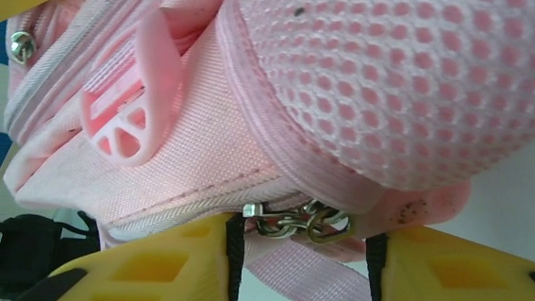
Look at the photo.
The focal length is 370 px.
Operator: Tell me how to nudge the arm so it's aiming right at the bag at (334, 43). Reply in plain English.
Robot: 0.5 centimeters to the right and 5.0 centimeters up in the gripper's own frame.
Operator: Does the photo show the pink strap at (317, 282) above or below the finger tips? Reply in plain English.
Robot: The pink strap at (317, 282) appears below the finger tips in the photo.
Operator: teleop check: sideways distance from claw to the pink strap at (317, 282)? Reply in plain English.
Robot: About 0.4 centimeters to the right, I think.
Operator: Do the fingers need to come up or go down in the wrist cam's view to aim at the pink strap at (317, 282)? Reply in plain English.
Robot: Shift down.
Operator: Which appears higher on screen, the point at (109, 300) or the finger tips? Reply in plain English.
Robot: In the camera image, the finger tips appear higher than the point at (109, 300).
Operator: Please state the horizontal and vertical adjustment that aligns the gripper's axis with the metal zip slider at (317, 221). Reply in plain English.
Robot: I'd say 0.3 centimeters to the right and 0.9 centimeters up.
